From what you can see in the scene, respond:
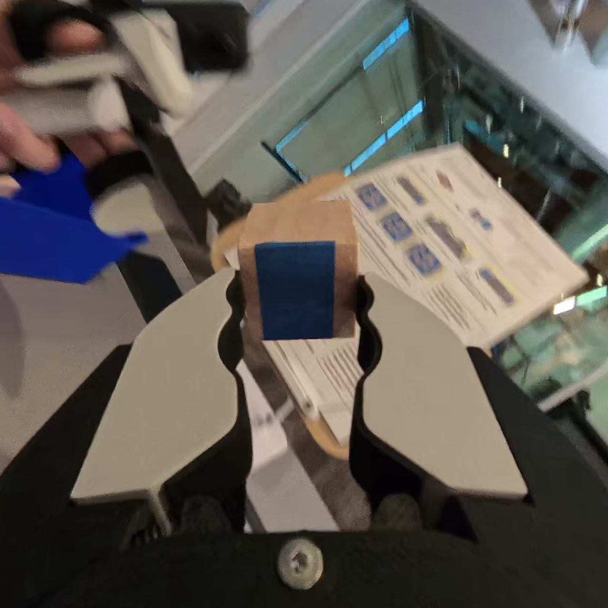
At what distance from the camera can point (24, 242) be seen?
366 mm

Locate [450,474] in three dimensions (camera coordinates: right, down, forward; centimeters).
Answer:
(2.5, 2.8, 6.6)

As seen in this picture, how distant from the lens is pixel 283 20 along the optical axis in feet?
10.222

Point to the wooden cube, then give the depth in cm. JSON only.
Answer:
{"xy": [296, 284], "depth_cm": 12.9}

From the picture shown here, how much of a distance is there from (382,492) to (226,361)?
0.044 m

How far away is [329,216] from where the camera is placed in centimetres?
13.8

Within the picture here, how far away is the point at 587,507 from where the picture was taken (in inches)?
2.40

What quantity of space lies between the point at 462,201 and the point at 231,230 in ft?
1.090

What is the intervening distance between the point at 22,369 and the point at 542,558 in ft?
1.349

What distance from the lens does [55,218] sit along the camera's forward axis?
35.8 centimetres

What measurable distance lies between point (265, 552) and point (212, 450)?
0.072ft

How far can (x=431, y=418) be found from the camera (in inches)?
2.98

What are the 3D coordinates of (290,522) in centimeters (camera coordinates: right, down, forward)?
(-1.8, 28.1, 50.9)

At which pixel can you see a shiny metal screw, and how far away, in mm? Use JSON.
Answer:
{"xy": [300, 564], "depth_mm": 53}

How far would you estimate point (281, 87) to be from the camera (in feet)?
10.649

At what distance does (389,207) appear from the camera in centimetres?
52.5
